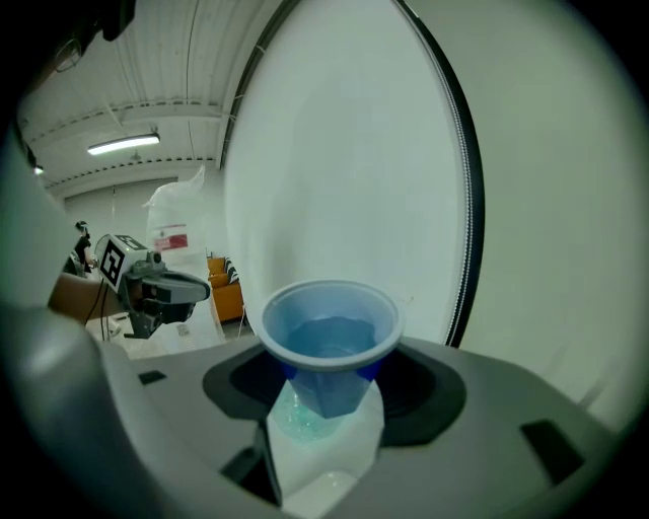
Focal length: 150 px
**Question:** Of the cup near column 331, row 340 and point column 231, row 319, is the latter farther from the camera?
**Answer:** yes

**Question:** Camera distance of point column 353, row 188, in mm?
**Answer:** 214 mm

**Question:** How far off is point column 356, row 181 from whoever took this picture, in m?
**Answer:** 0.207 m

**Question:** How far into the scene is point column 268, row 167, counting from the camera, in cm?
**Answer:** 48.0 cm

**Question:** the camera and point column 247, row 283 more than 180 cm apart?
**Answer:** no

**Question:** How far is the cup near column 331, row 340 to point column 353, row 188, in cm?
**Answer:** 20.0 cm

